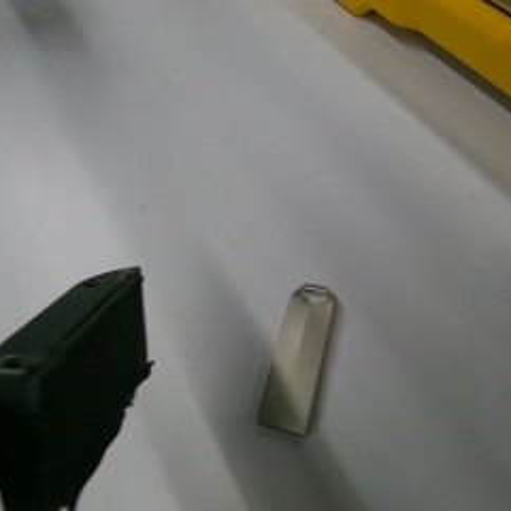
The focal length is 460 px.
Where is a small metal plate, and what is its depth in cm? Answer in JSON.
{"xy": [284, 411], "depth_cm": 11.4}
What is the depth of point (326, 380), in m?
0.119
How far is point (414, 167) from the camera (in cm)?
15.2
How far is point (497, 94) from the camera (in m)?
0.164
